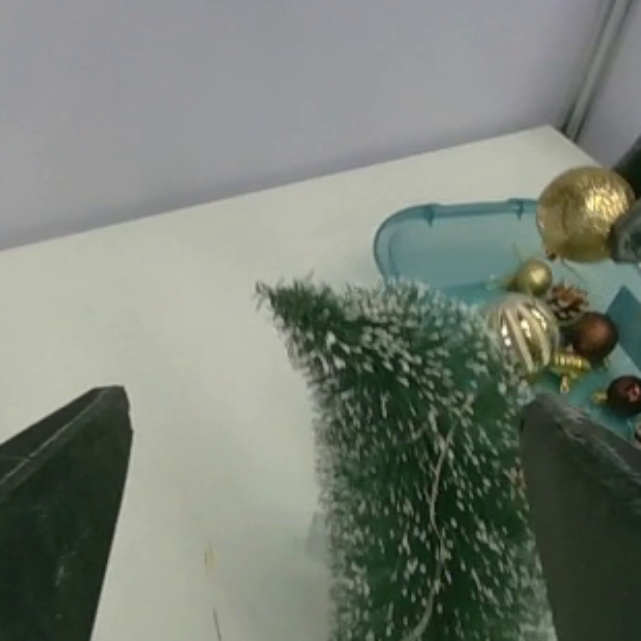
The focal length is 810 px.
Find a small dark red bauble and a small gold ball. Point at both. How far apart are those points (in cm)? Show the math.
Small dark red bauble: at (627, 395), depth ~ 71.1 cm
Small gold ball: at (586, 199), depth ~ 29.8 cm
Offset in the image plane ~ 21.1 cm
Depth offset = 71.1 - 29.8 = 41.3 cm
Distance = sqrt(offset in the image plane**2 + depth offset**2) = sqrt(21.1**2 + 41.3**2) = 46.4 cm
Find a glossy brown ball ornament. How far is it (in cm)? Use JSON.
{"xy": [590, 333], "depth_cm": 74.8}
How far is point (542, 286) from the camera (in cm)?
81.4
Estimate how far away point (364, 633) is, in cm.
37.5
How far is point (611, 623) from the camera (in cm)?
10.3
